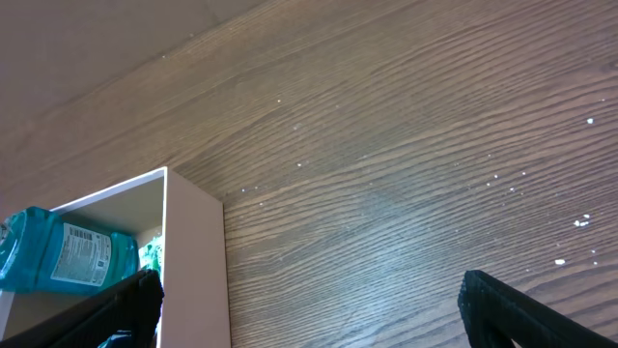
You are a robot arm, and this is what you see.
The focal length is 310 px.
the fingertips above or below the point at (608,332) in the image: Above.
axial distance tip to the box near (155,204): 236 millimetres.
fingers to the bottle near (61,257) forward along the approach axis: 168 millimetres.
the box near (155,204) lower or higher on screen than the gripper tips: Higher.
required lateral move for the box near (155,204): Left.
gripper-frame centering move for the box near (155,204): Left: 173 millimetres, down: 110 millimetres.
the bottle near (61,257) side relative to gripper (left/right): Left.
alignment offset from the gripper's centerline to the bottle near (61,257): Left: 240 millimetres, down: 130 millimetres.
